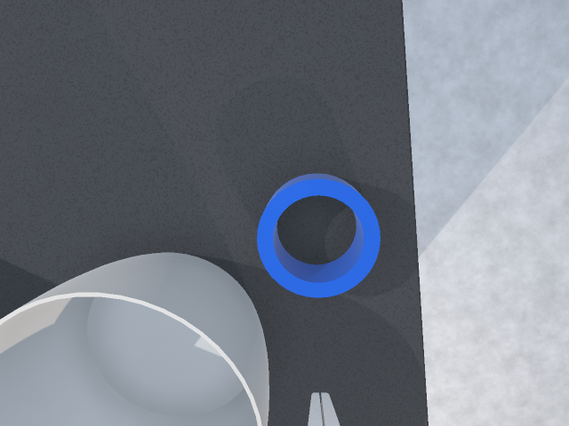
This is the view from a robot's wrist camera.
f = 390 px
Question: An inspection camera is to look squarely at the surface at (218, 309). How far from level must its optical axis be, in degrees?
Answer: 2

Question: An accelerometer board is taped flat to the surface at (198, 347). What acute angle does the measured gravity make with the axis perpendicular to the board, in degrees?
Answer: 0

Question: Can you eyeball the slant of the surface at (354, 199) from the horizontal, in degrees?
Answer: 0

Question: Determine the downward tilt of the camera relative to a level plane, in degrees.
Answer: 79

